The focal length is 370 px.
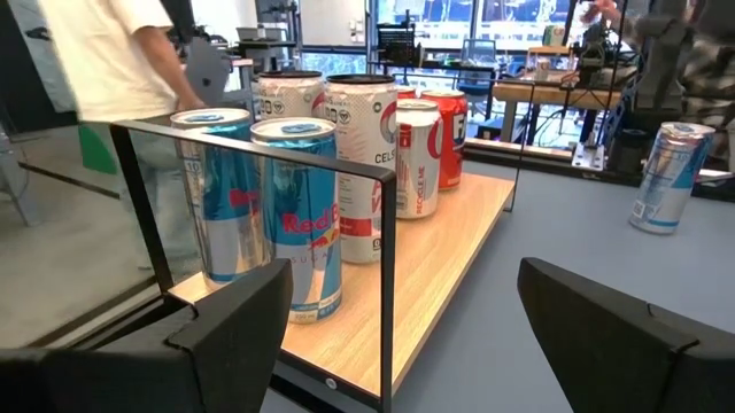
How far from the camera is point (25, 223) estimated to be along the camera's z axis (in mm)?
2461

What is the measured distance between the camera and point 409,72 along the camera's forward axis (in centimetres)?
388.9

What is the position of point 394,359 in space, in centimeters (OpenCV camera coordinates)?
(1.5, 9.4, 23.5)

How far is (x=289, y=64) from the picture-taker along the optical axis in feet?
15.575

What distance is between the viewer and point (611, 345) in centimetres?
7.1

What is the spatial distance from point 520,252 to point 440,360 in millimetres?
207

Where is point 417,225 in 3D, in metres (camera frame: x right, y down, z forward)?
(0.050, 0.015, 0.402)

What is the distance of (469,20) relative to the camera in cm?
353.9

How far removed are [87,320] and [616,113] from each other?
2.035m

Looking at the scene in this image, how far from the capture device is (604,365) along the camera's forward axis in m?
0.073

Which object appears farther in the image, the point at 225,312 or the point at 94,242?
the point at 94,242

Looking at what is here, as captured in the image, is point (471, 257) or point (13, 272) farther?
point (13, 272)

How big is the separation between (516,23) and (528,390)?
380.0 centimetres

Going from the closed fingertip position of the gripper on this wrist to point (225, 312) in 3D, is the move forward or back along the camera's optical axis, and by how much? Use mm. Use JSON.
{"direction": "back", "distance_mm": 39}

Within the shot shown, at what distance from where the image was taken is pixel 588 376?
0.255 ft

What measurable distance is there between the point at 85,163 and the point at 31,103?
919 millimetres

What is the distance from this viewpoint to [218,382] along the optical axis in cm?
6.7

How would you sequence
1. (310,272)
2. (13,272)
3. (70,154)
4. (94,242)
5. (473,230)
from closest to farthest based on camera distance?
(310,272) < (473,230) < (13,272) < (94,242) < (70,154)

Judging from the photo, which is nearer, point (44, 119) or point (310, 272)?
point (310, 272)

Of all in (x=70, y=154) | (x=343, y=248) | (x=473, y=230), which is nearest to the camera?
(x=343, y=248)

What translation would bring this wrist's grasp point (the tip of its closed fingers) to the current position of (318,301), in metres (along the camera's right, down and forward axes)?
(-0.046, 0.043, 0.147)

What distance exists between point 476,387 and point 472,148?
2.029 ft

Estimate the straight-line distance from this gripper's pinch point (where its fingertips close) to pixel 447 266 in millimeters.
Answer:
231

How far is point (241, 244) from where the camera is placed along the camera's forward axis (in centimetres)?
27.8

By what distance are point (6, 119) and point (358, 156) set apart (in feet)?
15.823

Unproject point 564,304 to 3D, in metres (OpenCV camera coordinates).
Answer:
(0.044, 0.022, 0.085)

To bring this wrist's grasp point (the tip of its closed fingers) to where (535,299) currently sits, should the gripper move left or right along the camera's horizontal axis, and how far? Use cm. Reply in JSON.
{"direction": "right", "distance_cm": 3.3}
